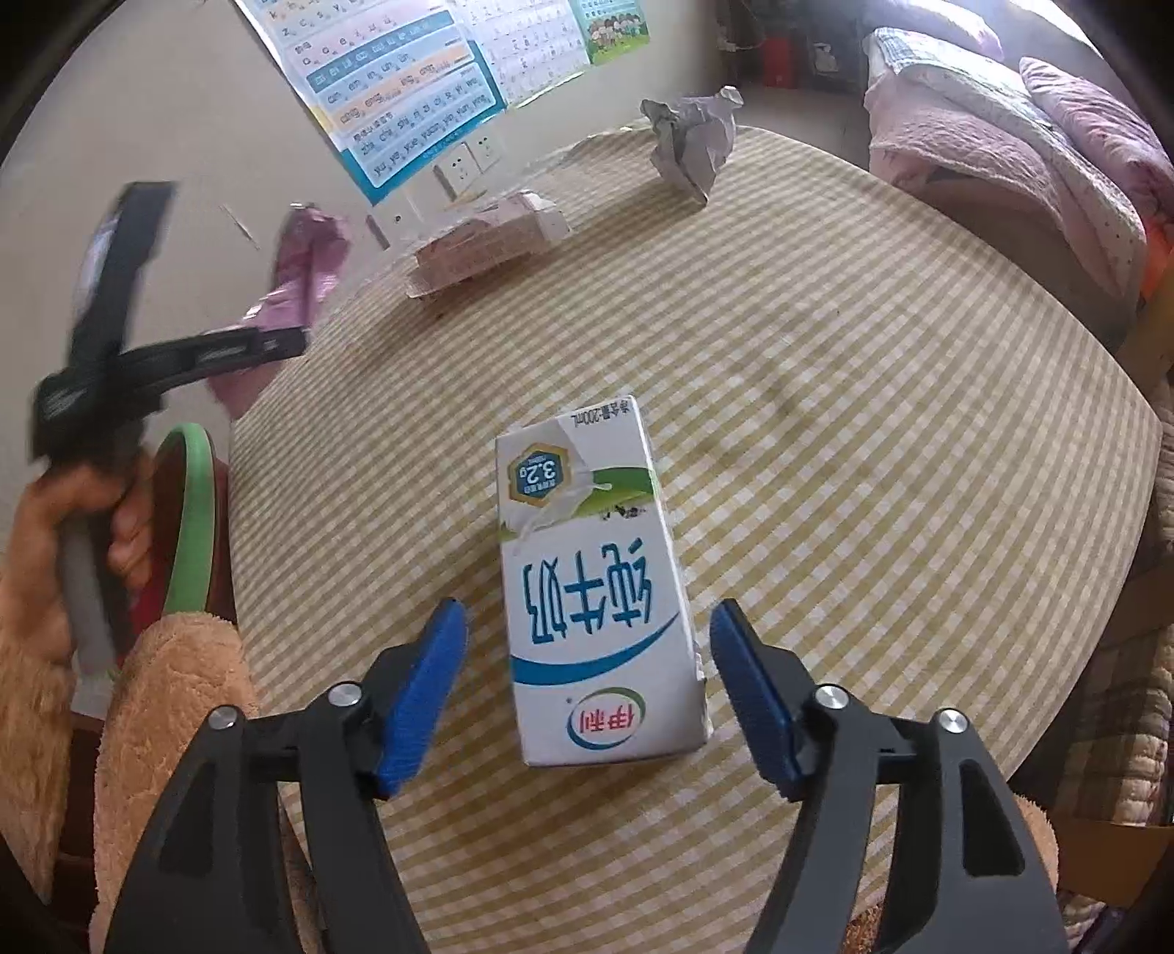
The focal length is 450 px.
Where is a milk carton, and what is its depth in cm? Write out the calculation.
Pixel: (595, 588)
Opposite edges: (504, 599), (678, 570)
Size in pixels = sqrt((678 - 504)^2 + (599 - 570)^2) = 176 px
Physical size: about 4.9 cm
Distance = focal length * physical size / size in pixels = 450 * 4.9 / 176 = 12.5 cm
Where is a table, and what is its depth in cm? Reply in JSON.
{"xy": [881, 441], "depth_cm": 15.5}
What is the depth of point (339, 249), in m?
0.22
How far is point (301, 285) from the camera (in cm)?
21.3
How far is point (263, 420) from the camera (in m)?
0.28
